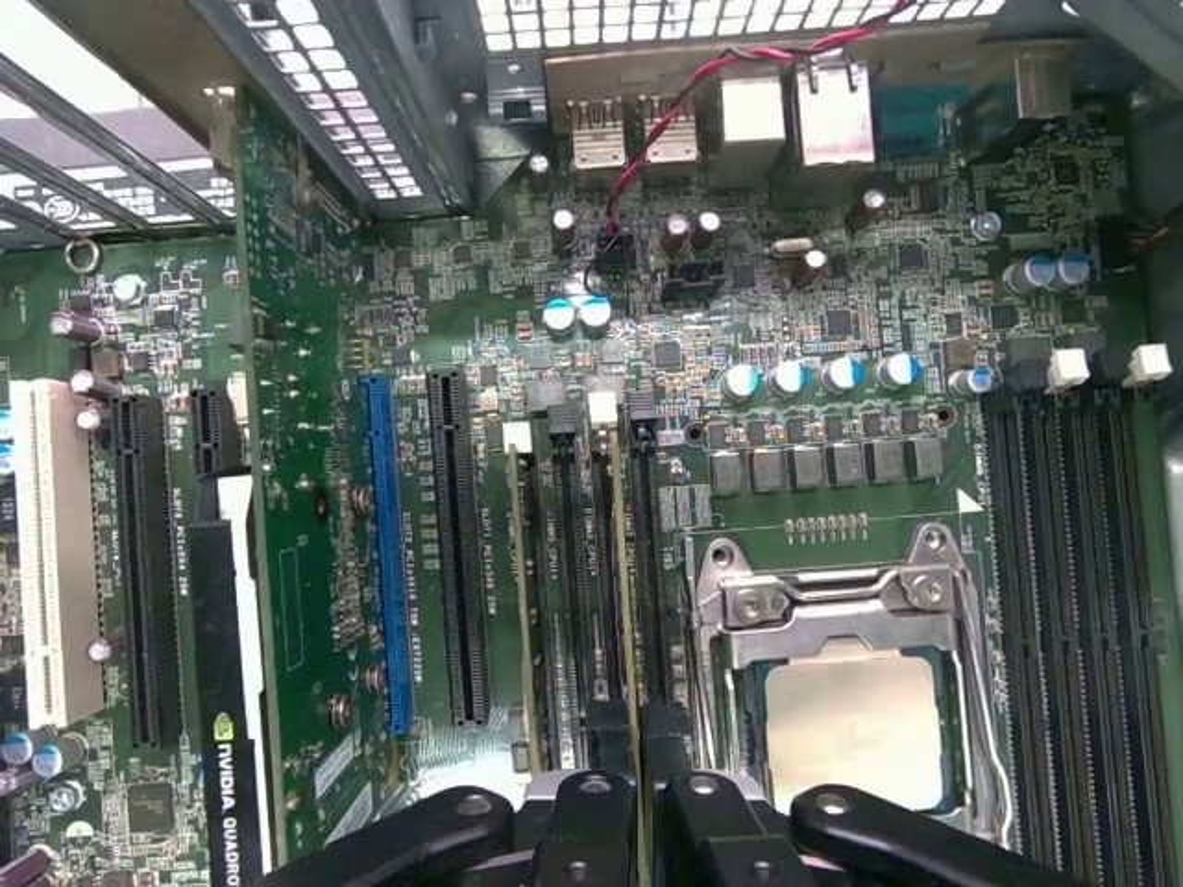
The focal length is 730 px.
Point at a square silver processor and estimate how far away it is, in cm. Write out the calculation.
Location: (853, 712)
Edge pixels: (766, 727), (939, 725)
Apparent size = √((939 - 766)² + (727 - 725)²) = 173 px
Real size ≈ 4.4 cm
Distance from the camera = focal length · real size / apparent size = 730 · 4.4 / 173 = 18.6 cm
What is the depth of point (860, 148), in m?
0.166
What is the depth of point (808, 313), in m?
0.193
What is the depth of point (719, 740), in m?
0.187
